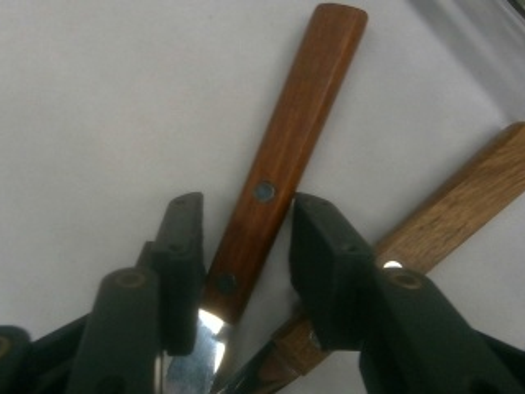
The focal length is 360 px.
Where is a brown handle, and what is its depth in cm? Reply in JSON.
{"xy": [338, 20], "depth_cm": 10.5}
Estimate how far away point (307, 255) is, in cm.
8.1
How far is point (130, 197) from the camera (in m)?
0.112
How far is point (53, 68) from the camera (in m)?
0.116
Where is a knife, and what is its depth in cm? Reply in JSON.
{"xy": [519, 156], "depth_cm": 10.1}
